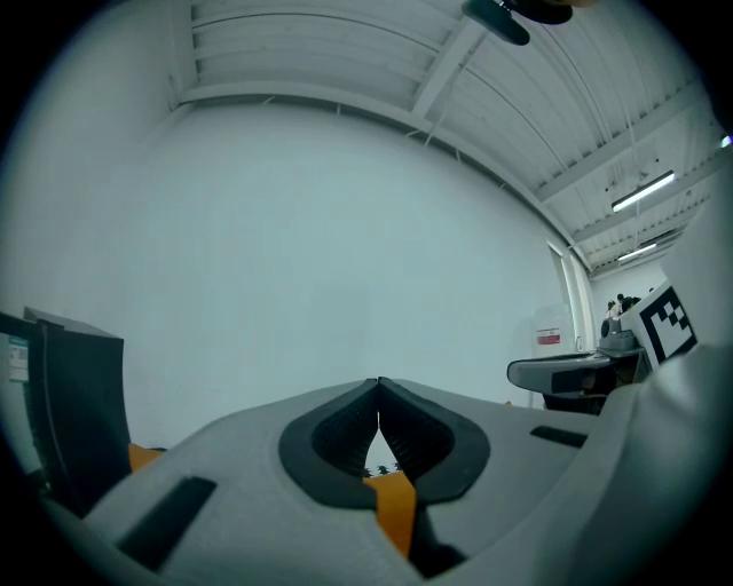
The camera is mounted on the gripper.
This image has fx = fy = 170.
What's farther from the viewpoint: point (378, 321) or point (485, 258)? Use a full sentence.
=> Between point (378, 321) and point (485, 258), the one lying at greater depth is point (485, 258).
Measure how far point (378, 321) and point (284, 291) are from each other. Round it. Use a full sentence.
=> The distance from point (378, 321) to point (284, 291) is 35 cm.
Tell me the distance between the camera and point (439, 160). Round it. Use a full sentence.
=> In camera coordinates, point (439, 160) has a depth of 106 cm.
Which is nearest the camera out of point (258, 387) and point (305, 229)? Use a full sentence.
=> For point (258, 387) versus point (305, 229), closer to the camera is point (258, 387).
what depth is point (504, 212) at
Round it. Use a full sentence.
=> The camera sees point (504, 212) at a depth of 121 cm.
